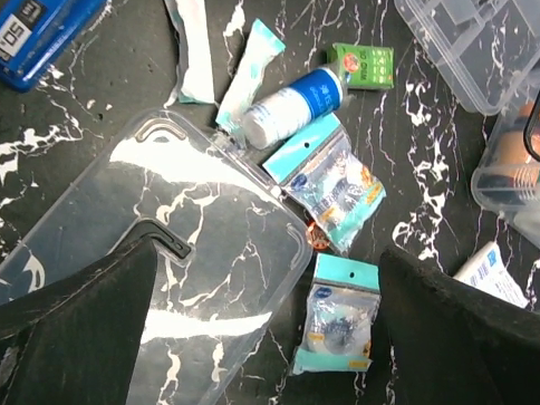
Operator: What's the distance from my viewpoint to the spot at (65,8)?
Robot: Somewhere near 25.7 centimetres.
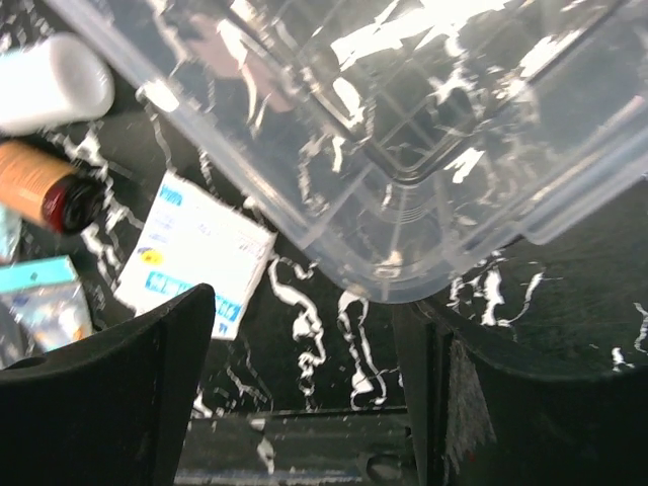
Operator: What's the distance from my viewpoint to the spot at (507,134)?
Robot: Somewhere near 20.9 centimetres.
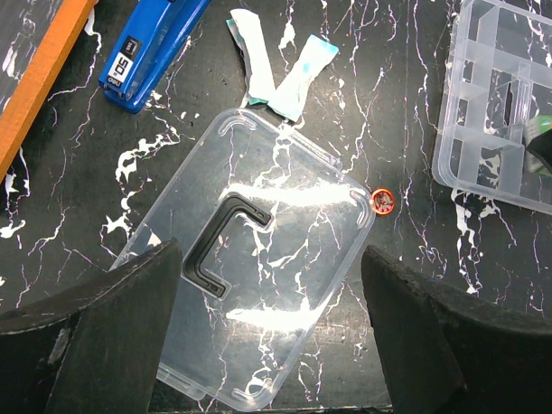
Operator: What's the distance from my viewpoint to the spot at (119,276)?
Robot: Somewhere near 10.3 centimetres.
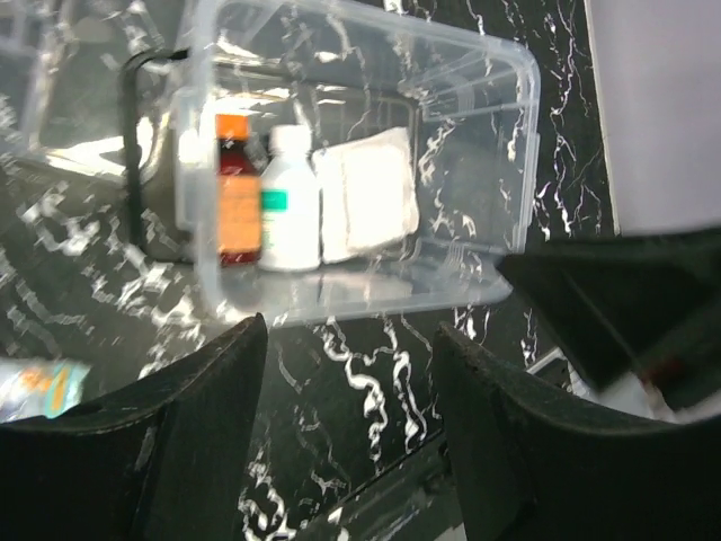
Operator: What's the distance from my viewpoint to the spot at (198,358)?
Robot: Somewhere near 10.4 centimetres.
